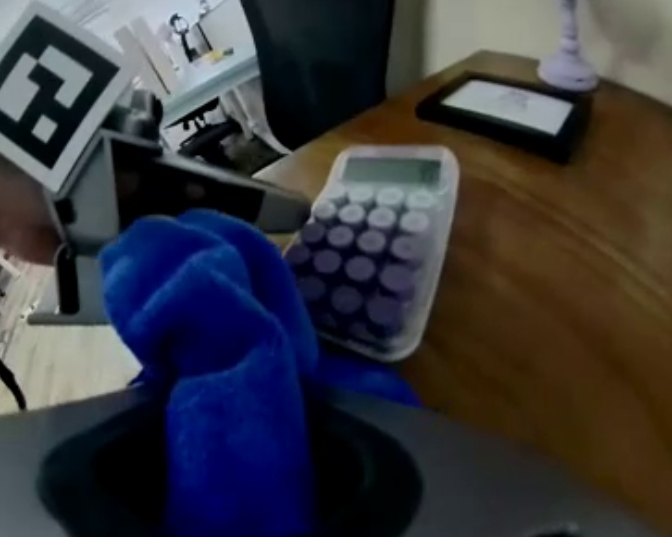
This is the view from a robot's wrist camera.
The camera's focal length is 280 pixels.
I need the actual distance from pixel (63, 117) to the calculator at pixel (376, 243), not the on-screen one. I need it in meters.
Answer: It's about 0.166 meters.
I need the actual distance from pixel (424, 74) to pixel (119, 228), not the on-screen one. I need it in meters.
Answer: It's about 0.623 meters.
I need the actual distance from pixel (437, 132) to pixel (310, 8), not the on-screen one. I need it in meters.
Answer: It's about 0.452 meters.
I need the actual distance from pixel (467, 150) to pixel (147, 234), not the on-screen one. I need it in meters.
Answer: It's about 0.264 meters.
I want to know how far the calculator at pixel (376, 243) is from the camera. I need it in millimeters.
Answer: Somewhere near 168 millimeters.
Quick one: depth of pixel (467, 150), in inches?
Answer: 9.6 inches.
